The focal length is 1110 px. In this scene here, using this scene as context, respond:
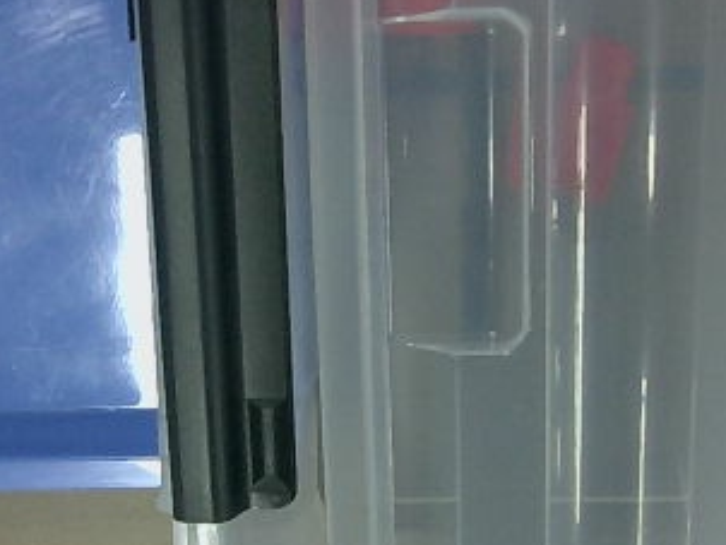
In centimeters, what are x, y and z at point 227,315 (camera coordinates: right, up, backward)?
(-3.4, -1.1, -28.0)

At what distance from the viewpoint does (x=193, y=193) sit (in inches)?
10.73

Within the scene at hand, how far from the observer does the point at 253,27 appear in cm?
27.2

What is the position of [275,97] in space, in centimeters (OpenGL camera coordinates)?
(-2.1, 4.3, -27.5)

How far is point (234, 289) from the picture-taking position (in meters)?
0.280

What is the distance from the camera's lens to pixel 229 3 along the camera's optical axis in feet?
0.884

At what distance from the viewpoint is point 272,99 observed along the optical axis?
0.901 ft

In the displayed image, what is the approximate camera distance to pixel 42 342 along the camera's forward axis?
1.503ft

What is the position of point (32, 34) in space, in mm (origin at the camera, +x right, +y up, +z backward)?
(-127, 92, -436)

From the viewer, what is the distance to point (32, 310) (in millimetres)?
456

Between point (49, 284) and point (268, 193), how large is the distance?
205 mm

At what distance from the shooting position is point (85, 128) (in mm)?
442

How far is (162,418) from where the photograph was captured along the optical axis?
0.944 feet

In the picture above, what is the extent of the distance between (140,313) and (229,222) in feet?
0.618
